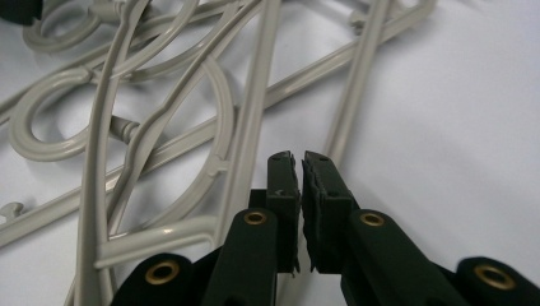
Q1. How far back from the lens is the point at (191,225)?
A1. 12.1 cm

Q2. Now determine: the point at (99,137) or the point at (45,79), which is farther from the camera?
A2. The point at (45,79)

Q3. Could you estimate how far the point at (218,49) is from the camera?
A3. 17.7 cm

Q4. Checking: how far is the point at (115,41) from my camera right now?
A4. 17.8 cm

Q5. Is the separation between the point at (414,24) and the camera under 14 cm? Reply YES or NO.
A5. NO

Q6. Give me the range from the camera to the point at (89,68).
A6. 18.6 cm

